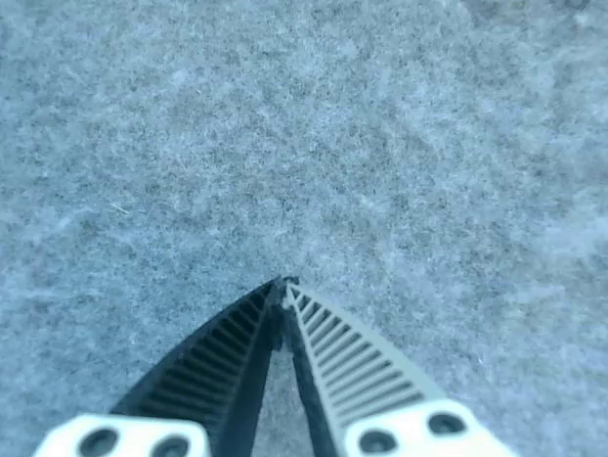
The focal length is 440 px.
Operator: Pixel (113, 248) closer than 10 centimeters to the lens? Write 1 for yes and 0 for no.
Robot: 0
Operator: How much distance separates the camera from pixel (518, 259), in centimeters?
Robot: 13.6 centimeters
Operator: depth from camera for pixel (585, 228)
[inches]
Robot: 5.4 inches
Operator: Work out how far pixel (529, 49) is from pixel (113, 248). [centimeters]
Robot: 14.7 centimeters
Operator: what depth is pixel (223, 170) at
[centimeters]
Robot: 14.1 centimeters
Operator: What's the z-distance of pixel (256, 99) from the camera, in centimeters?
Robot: 14.3 centimeters
